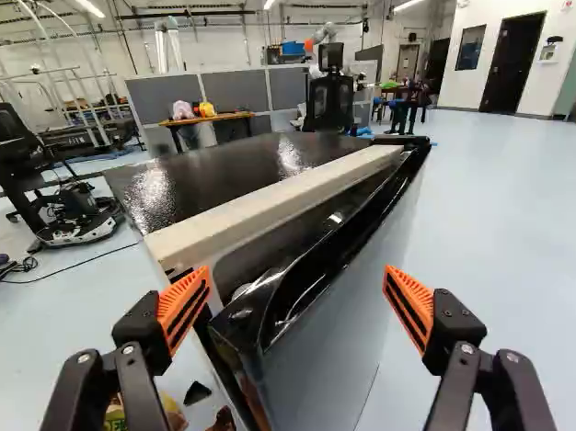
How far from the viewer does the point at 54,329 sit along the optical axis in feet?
3.318

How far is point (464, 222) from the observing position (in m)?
1.494

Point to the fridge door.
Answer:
(332, 324)

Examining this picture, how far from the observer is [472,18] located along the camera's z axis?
17.705ft

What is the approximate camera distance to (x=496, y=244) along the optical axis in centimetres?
126.9

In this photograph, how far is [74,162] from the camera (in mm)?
4154

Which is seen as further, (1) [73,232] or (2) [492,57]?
(2) [492,57]

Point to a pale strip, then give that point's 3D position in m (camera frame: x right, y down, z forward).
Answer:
(278,198), at (-0.010, -0.017, 0.232)

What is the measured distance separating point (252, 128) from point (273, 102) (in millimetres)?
445

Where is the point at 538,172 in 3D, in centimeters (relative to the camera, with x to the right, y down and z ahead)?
(260.5, -45.2, 214.6)

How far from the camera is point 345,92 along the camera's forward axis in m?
1.728

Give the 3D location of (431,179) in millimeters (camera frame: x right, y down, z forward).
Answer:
(1455, -366, 2193)

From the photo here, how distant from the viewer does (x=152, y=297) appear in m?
0.132

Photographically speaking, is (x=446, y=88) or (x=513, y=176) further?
(x=446, y=88)

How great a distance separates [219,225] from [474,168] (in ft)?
10.062

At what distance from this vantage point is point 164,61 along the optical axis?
271.8 cm

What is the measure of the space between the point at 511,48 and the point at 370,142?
24.886 ft

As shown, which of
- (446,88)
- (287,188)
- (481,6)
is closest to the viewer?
(287,188)

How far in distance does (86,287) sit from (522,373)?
1732 millimetres
